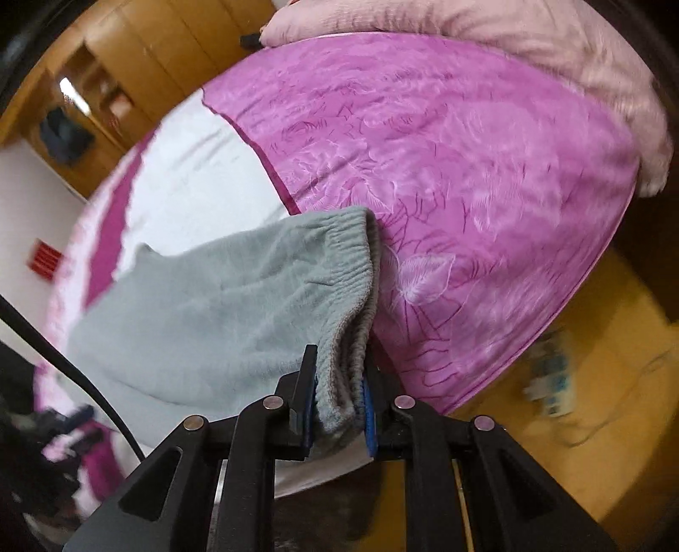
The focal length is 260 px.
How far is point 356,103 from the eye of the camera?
0.260 metres

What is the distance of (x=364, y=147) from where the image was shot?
0.695 feet

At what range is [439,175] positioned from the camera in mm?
172

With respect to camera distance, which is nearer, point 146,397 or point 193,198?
point 146,397

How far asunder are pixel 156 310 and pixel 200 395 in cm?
11.6

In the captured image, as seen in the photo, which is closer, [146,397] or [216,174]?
[146,397]

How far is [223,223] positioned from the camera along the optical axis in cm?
24.1

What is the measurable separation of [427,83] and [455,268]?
26.0 centimetres

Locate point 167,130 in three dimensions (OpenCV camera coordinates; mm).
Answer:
(-682, -620, 737)

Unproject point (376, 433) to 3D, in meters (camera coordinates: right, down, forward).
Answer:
(0.011, 0.043, 0.067)

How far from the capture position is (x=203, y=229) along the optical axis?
254 millimetres

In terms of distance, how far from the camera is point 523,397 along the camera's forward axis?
0.407m

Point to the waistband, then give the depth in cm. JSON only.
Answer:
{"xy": [352, 263], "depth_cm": 14.1}

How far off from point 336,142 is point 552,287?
0.229 m

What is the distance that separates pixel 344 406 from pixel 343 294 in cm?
6.3

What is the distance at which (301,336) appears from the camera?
0.462 ft

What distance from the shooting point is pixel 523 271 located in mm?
136

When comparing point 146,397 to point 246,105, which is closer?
point 146,397
